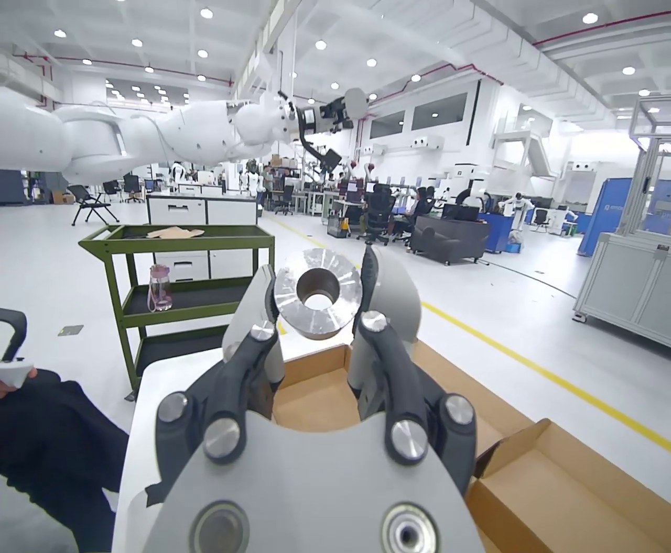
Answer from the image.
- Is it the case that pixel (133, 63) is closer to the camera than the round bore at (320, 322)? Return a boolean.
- false
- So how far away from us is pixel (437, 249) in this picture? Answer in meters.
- 3.57 m
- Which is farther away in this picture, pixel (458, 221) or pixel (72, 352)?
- pixel (458, 221)
